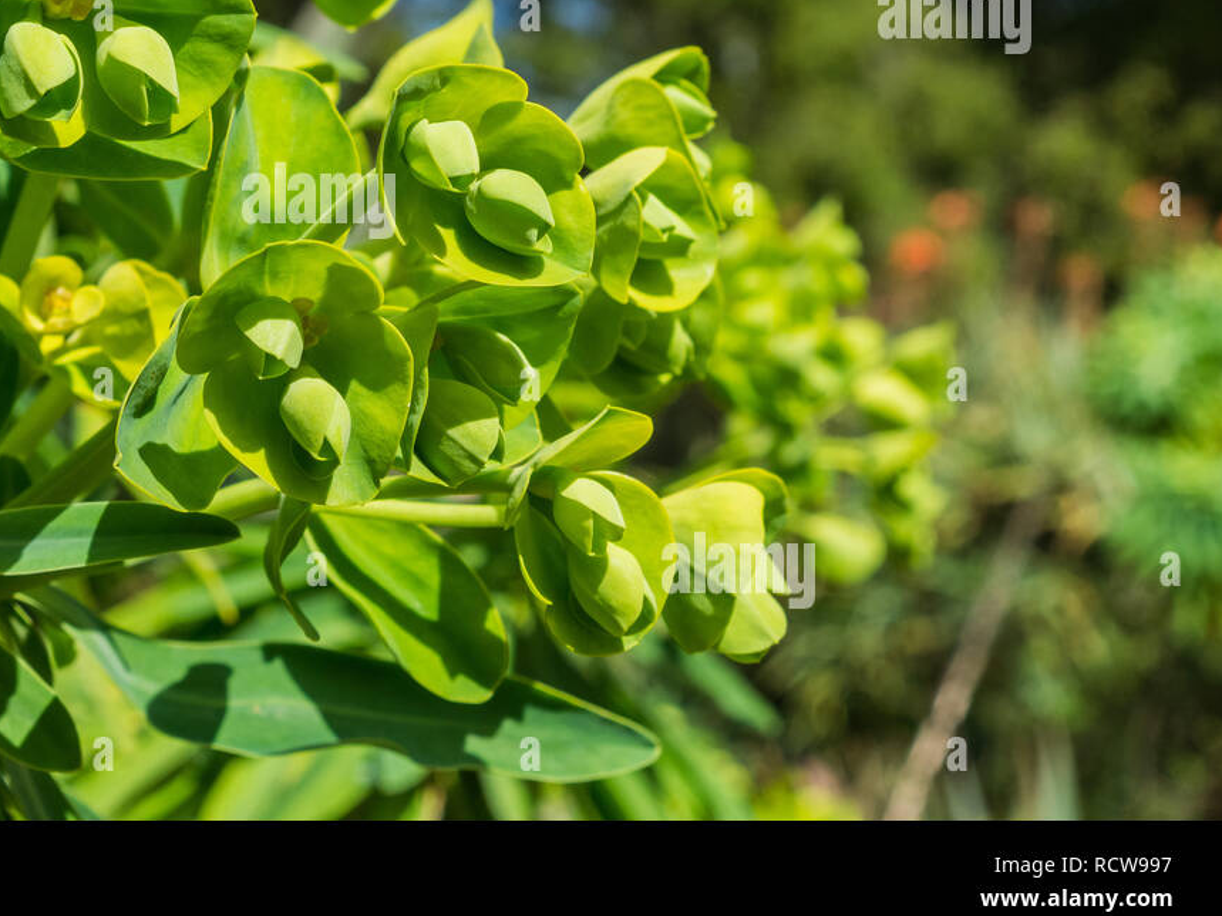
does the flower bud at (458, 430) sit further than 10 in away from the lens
No
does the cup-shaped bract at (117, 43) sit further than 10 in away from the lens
No
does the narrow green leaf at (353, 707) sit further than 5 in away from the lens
Yes
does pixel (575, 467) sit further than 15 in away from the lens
No
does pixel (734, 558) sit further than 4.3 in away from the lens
Yes
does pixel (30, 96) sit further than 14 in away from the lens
No
